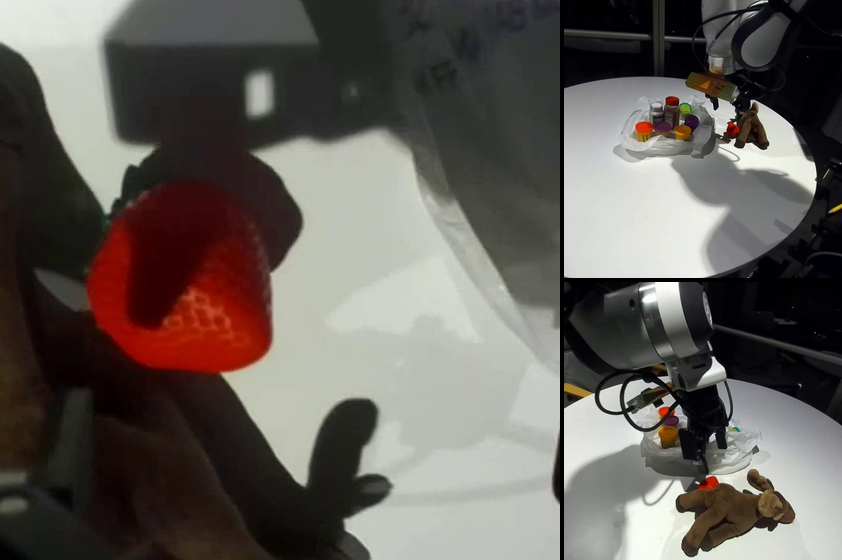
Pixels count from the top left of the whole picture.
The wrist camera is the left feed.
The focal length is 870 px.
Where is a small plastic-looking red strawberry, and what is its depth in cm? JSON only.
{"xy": [199, 284], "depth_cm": 19.0}
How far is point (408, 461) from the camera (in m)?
0.28
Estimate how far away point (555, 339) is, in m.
0.20
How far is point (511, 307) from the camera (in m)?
0.20
